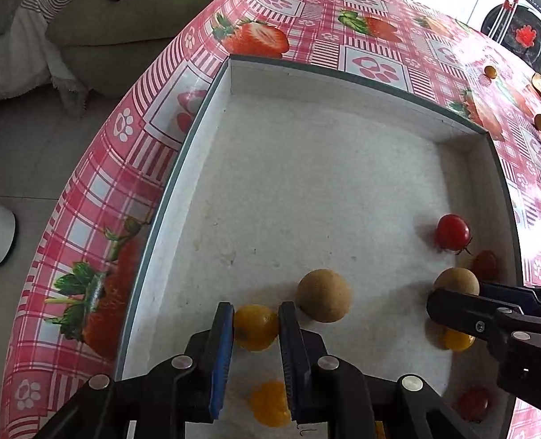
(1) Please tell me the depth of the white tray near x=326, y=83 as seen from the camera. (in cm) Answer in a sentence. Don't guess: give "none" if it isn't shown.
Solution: The depth is 16.8 centimetres.
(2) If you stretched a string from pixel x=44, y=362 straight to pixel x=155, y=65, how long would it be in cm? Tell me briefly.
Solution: Looks like 17.2 centimetres.
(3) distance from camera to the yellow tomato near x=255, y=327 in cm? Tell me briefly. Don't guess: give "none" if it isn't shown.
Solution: Roughly 10.8 centimetres from the viewpoint.
